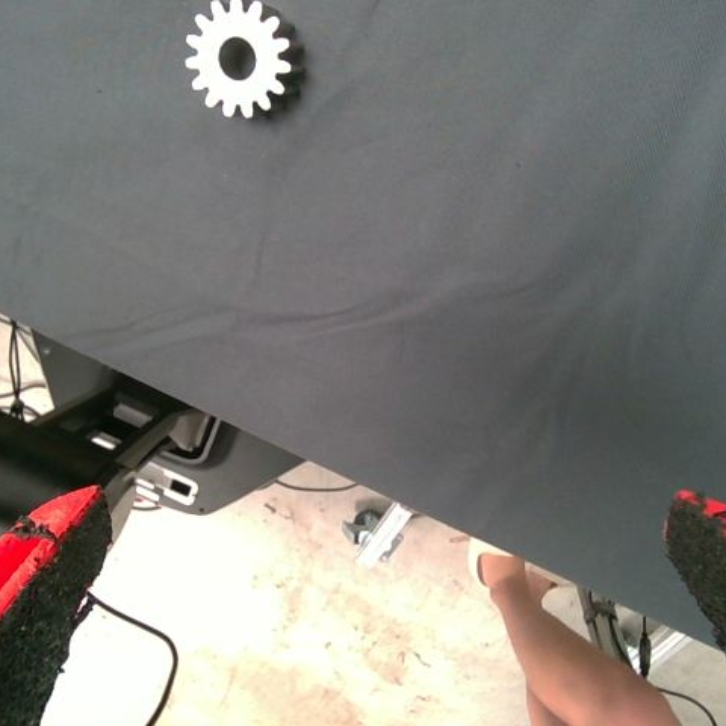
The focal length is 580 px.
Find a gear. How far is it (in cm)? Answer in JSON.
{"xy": [242, 59], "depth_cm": 22.3}
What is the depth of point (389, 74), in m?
0.231
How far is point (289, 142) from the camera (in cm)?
24.9
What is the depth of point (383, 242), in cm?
26.1
